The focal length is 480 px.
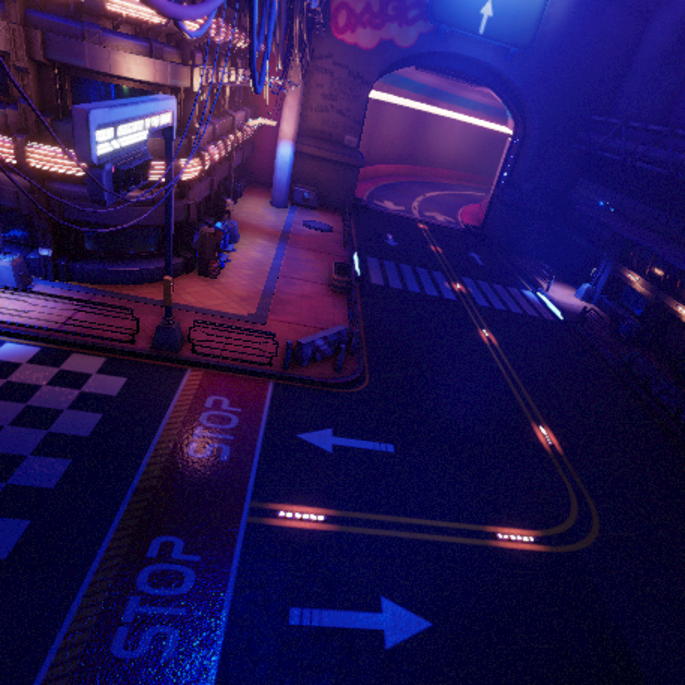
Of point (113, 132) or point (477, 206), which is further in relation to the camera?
point (477, 206)

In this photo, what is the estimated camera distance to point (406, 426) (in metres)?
15.3

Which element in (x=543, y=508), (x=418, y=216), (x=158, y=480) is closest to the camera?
(x=158, y=480)

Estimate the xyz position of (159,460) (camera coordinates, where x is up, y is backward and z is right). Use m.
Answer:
(-2.99, -12.06, -4.48)

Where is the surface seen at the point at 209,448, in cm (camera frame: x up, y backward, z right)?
(-287, -1275, -347)

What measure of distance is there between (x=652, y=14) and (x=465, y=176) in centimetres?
4087

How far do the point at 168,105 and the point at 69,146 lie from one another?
6.27 m

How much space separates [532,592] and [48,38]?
2026 centimetres

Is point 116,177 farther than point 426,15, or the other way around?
point 426,15

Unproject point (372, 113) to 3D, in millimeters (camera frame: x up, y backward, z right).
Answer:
(23537, -52769, 3412)

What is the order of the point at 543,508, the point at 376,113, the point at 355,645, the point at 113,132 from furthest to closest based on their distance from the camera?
1. the point at 376,113
2. the point at 543,508
3. the point at 113,132
4. the point at 355,645

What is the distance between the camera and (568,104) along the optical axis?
36.1m

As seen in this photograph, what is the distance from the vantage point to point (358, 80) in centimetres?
3559

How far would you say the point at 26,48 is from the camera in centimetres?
1575

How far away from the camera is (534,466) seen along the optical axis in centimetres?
1468

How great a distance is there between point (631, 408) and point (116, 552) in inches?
784

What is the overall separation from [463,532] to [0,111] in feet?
61.6

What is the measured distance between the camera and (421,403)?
16.7 meters

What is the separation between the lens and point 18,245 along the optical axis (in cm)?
1910

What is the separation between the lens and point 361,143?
5252 cm

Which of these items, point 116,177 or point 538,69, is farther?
point 538,69

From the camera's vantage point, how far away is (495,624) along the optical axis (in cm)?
946

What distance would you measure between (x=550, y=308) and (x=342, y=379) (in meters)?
18.6
